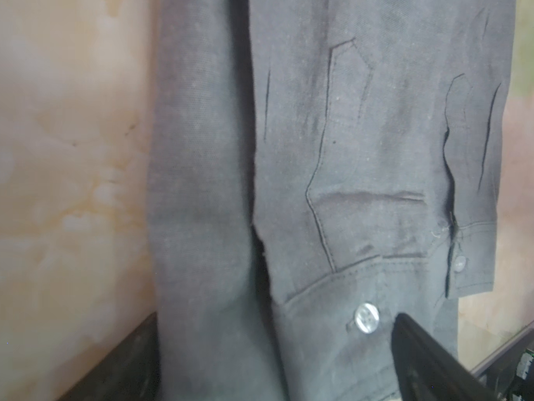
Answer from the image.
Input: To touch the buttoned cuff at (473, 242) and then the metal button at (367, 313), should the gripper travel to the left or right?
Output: left
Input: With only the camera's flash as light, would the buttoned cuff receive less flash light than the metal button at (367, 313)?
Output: yes
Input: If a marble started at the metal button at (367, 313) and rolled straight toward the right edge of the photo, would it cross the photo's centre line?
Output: no
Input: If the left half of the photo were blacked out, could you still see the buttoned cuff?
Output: yes
